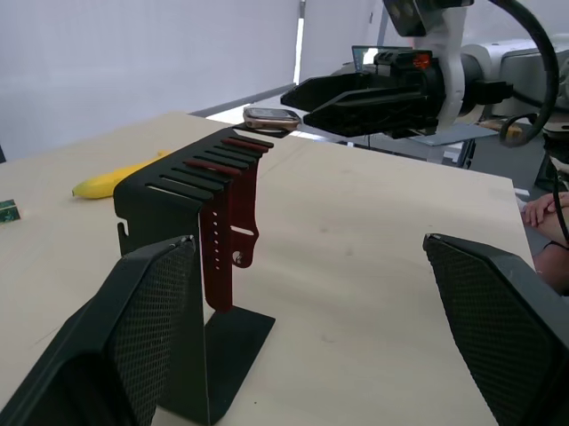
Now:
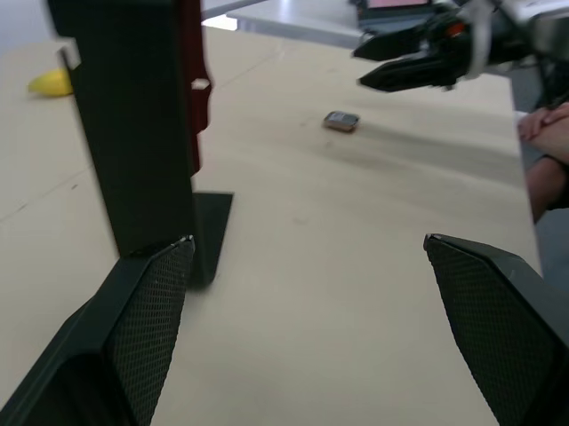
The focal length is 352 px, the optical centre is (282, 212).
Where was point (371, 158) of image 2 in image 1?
[391, 268]
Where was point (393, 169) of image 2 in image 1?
[414, 281]
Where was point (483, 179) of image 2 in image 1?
hidden
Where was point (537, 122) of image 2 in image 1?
[541, 209]
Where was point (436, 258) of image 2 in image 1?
on the gripper
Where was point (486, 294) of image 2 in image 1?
on the gripper
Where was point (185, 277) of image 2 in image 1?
on the gripper
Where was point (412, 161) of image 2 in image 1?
[431, 271]
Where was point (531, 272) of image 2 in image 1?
on the gripper
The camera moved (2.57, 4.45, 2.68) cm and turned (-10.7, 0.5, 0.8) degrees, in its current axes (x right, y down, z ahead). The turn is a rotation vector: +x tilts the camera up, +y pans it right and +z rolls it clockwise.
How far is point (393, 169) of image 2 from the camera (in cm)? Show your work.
In image 1: (414, 281)
Lens distortion: small
Without the rotation = (414, 281) rotated by (10.7, -0.5, -0.8) degrees = (409, 213)
Disparity in y = 213 - 169 = 44 px
Pixels from centre = 213 - 212 = 1 px
Depth = (focal length × move down - pixels from centre × move ahead) / disparity = (352 × 4.45 - 1 × 2.68) / 44 = (1566.4 - 2.68) / 44 = 1563.72 / 44 = 35.5 cm
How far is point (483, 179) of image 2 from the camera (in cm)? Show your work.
In image 1: hidden, so can't triangulate
Depth by eye ≈ 35.2 cm
